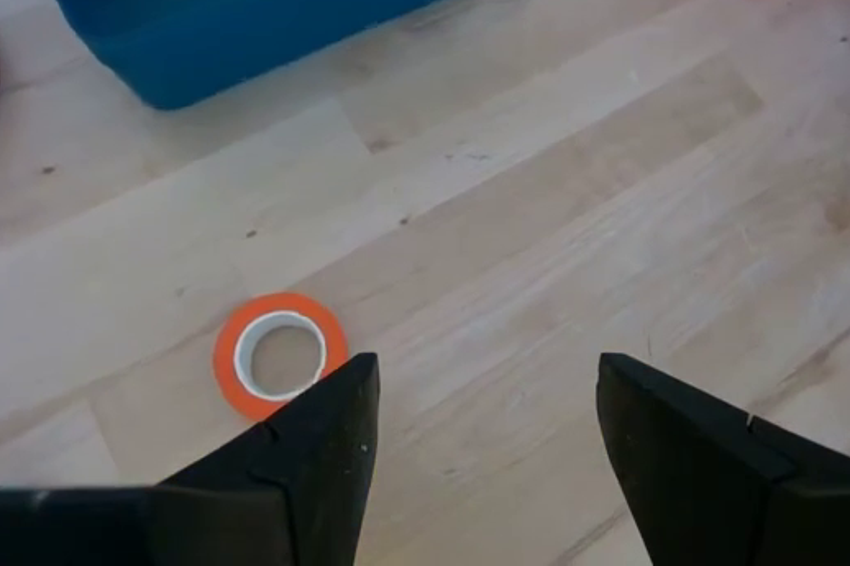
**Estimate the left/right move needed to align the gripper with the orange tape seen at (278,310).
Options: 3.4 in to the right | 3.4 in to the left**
3.4 in to the left

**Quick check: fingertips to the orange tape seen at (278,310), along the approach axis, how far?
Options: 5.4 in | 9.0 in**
5.4 in

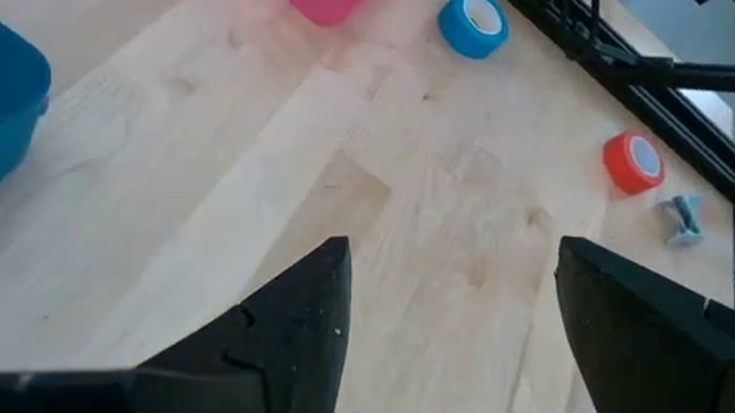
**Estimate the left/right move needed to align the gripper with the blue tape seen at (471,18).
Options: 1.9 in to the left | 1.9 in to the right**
1.9 in to the right

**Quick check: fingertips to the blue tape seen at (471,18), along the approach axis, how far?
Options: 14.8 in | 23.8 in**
14.8 in

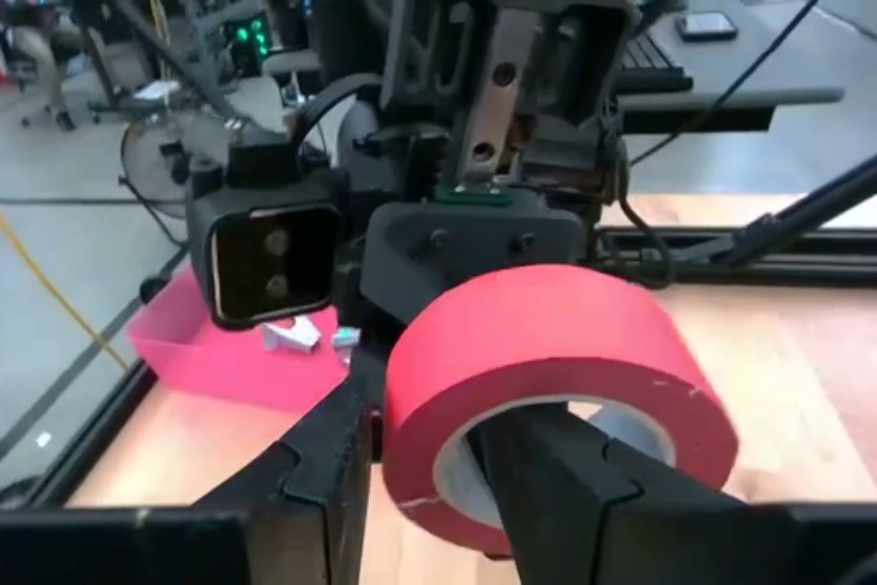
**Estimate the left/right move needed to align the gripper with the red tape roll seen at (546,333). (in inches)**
0.7 in to the right

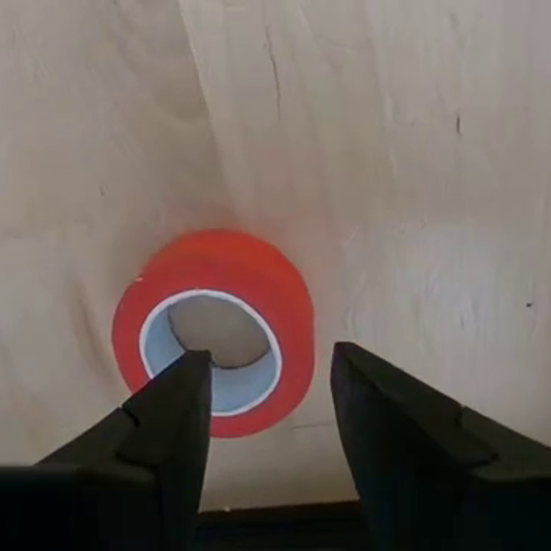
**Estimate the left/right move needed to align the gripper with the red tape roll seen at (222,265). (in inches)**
0.4 in to the left

